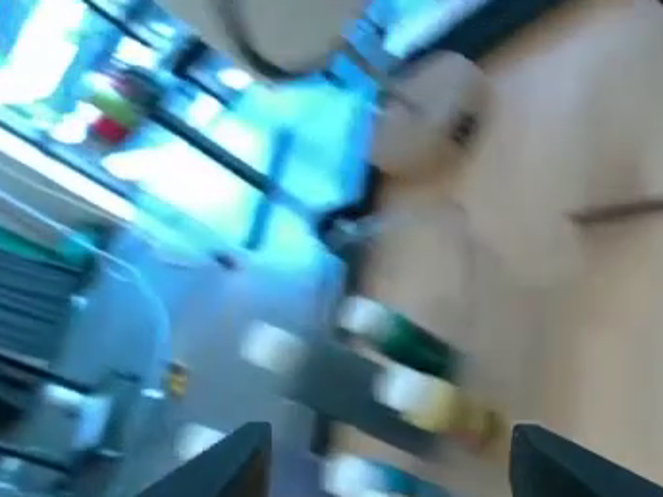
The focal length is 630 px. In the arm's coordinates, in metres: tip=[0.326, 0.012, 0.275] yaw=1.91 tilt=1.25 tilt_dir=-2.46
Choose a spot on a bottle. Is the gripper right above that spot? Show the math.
Bottle: at (392, 334)
Where the gripper would land: below the image
Gap right in the image ≈ -0.140 m
Gap up in the image ≈ 0.249 m
Image right, in the arm's axes = (cos(yaw), sin(yaw)) = (cos(1.91), sin(1.91)) = (-0.333, 0.943)
Image up, in the arm's axes = (-sin(yaw), cos(yaw)) = (-0.943, -0.333)
Move = gap right × image right + gap up × image up = -0.140 × (-0.333, 0.943) + 0.249 × (-0.943, -0.333) = (-0.188, -0.215) m
Goal = tip + move = (0.326, 0.012) + (-0.188, -0.215) = (0.138, -0.203) m
Distance to move = √((-0.188)² + (-0.215)²) = 0.286 m
Lined up (within 0.02 m)? 0.286 ≥ 0.02, so no
